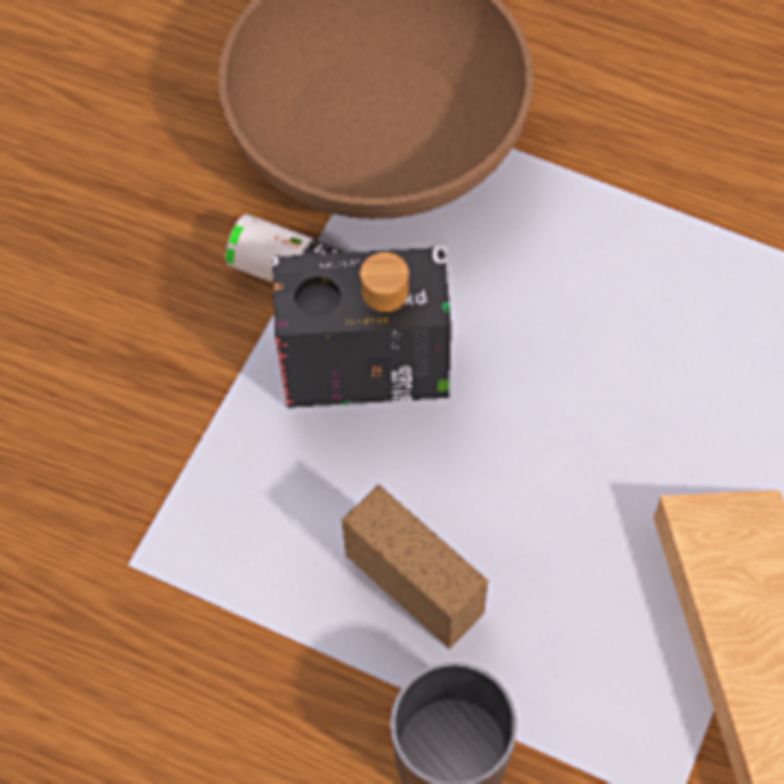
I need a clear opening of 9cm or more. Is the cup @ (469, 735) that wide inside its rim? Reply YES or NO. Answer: NO.
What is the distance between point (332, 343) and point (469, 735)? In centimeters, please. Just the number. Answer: 17
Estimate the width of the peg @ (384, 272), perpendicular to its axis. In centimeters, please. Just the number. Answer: 2
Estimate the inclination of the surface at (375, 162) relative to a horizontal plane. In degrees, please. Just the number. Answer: 0
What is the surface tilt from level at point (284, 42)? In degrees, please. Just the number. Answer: 50
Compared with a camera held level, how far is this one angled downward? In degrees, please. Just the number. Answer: 63
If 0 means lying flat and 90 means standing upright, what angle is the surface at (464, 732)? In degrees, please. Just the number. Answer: 0
